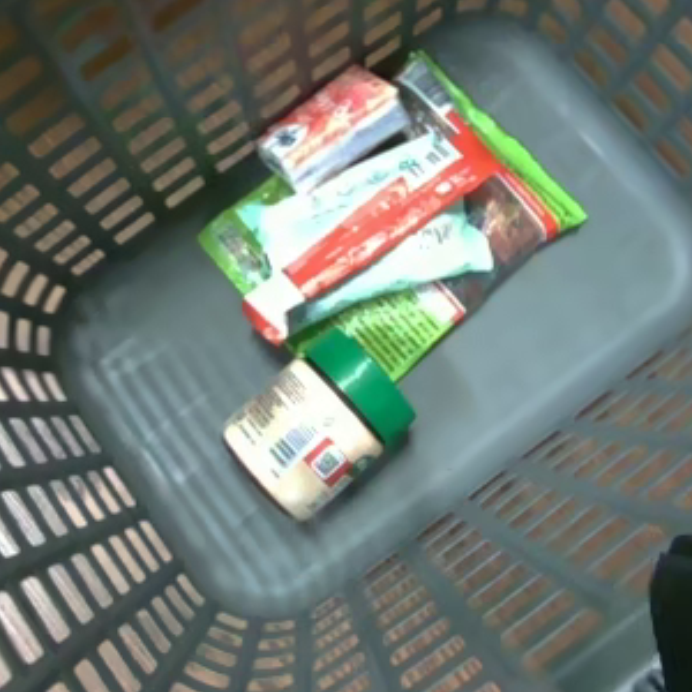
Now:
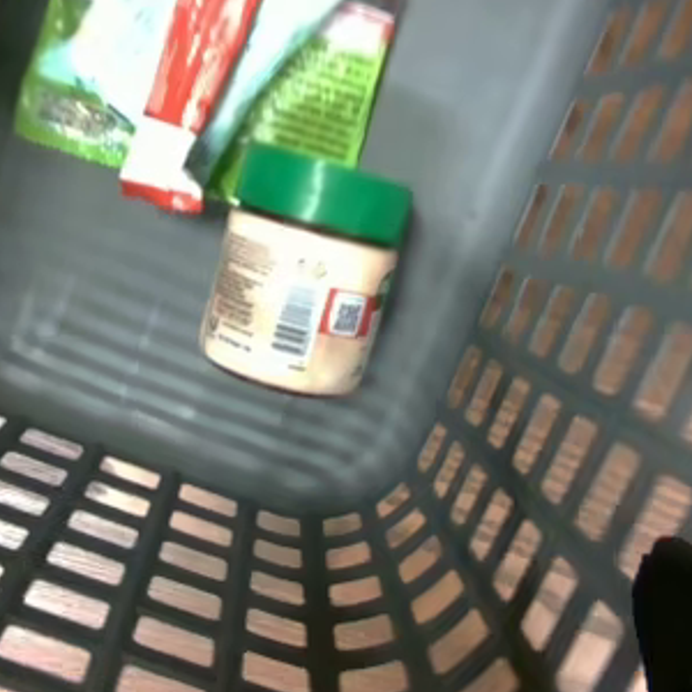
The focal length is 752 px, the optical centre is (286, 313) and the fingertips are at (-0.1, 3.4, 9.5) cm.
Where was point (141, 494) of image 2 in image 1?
[116, 503]
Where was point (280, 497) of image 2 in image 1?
[202, 577]
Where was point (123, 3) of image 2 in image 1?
[311, 205]
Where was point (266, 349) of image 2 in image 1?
[264, 450]
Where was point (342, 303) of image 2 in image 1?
[329, 452]
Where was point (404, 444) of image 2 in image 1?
[311, 595]
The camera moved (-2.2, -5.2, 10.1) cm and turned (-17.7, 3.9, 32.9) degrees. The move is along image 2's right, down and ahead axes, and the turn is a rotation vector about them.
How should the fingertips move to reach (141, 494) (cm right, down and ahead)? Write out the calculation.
Same point in image 1: (116, 503)
Lens distortion: small
With the camera's turn undone = (116, 503) rotated by (17.7, -3.9, -32.9) degrees = (136, 353)
Disparity in y = 353 - 494 = -141 px
Pixels from centre = 353 - 313 = 40 px
Depth = (focal length · move down - pixels from centre · move ahead) / disparity = (752 · (-5.2) - 40 · 10.1) / (-141) = (-3910.4 - 404) / (-141) = -4314.4 / (-141) = 30.6 cm
Right of the camera = (x - centre x) · depth / focal length = (141 - 286) · 30.6 / 752 = -5.9 cm
Down from the camera = (y - centre y) · depth / focal length = (494 - 313) · 30.6 / 752 = 7.4 cm
Offset = (right, down, depth) - fingertips = (-5.9, 7.4, 30.6) - (-0.1, 3.4, 9.5) = (-5.8, 4.0, 21.1) cm
Between the fingers? no
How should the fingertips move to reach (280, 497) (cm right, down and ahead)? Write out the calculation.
Same point in image 1: (202, 577)
Lens distortion: small
With the camera's turn undone = (202, 577) rotated by (17.7, -3.9, -32.9) degrees = (244, 364)
Disparity in y = 364 - 497 = -133 px
Pixels from centre = 364 - 313 = 51 px
Depth = (focal length · move down - pixels from centre · move ahead) / disparity = (752 · (-5.2) - 51 · 10.1) / (-133) = (-3910.4 - 515.1) / (-133) = -4425.5 / (-133) = 33.3 cm
Right of the camera = (x - centre x) · depth / focal length = (280 - 286) · 33.3 / 752 = -0.3 cm
Down from the camera = (y - centre y) · depth / focal length = (497 - 313) · 33.3 / 752 = 8.1 cm
Offset = (right, down, depth) - fingertips = (-0.3, 8.1, 33.3) - (-0.1, 3.4, 9.5) = (-0.2, 4.7, 23.8) cm
Between the fingers? no
